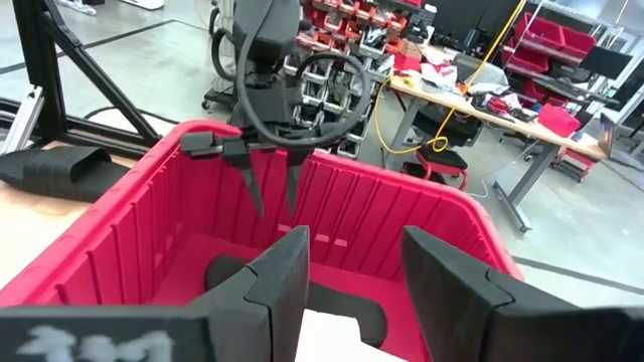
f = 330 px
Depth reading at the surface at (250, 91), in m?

~0.32 metres

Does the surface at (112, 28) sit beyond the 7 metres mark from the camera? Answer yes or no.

no

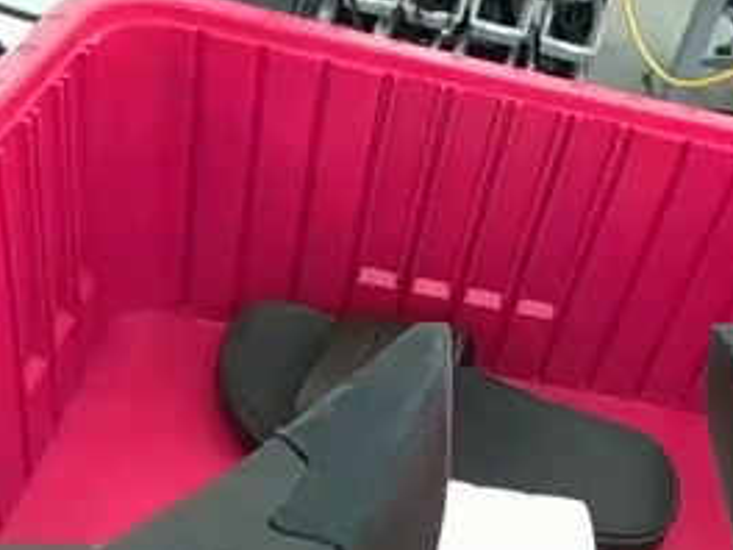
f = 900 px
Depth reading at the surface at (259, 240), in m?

~0.50 metres

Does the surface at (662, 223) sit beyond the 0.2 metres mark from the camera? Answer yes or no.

yes

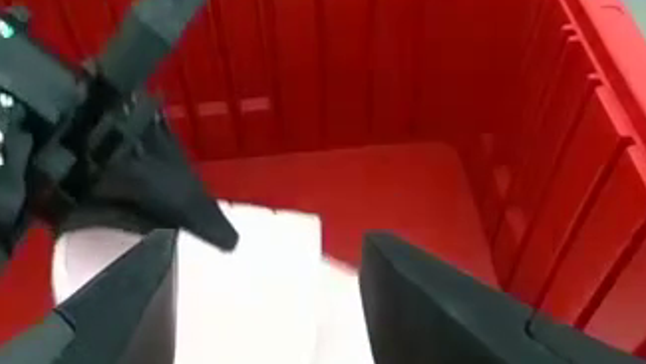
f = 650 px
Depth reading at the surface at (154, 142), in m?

~0.25 metres

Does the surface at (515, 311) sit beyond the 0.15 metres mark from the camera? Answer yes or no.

no

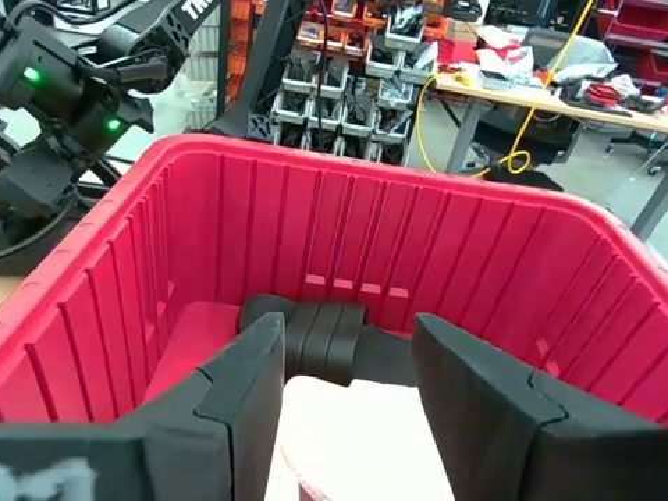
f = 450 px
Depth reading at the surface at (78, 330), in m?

~0.25 metres

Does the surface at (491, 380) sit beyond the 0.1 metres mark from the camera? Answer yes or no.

no

